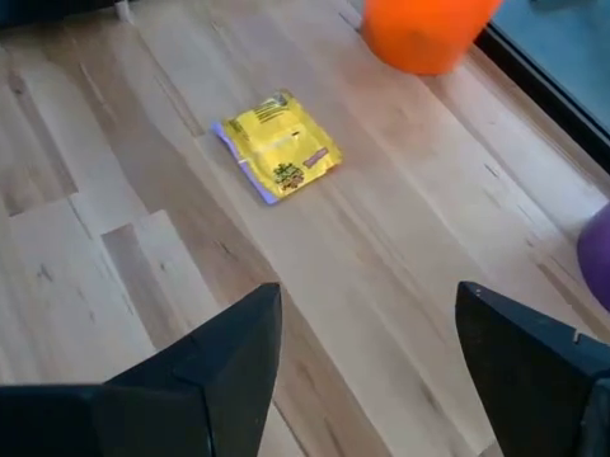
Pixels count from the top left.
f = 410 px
Prompt: How far left or right should I steer the arm to line up with the yellow candy @ (284, 150)? Use inches.
Response: 2.0 left

Prompt: fingertips to the yellow candy @ (284, 150), forward component along the tool axis only? Use inches.
Response: 9.0

